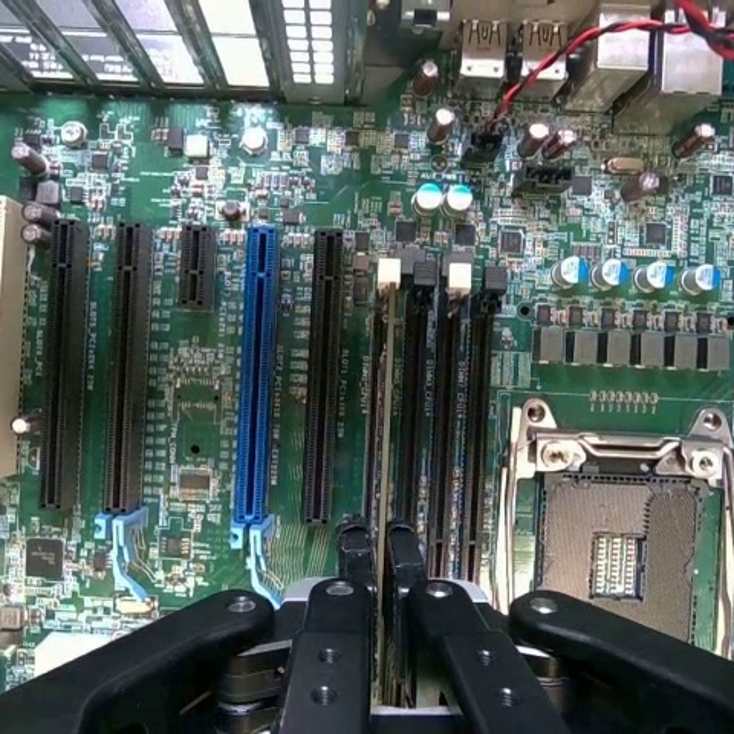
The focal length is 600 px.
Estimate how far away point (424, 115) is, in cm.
19.3
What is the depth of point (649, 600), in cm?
18.9
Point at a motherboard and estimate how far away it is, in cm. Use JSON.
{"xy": [191, 506], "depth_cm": 19.3}
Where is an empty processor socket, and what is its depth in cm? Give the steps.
Position in the image: (620, 535)
Opposite edges: (497, 505), (720, 526)
Size in the image = √((720 − 497)² + (526 − 505)²) = 224 px
Actual size ≈ 7.2 cm
Distance from the camera = focal length × actual size / size in the image = 600 × 7.2 / 224 = 19.3 cm
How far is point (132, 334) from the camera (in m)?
0.187
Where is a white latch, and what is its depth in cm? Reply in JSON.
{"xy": [389, 276], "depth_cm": 17.5}
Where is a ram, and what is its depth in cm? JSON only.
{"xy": [379, 428], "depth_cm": 18.9}
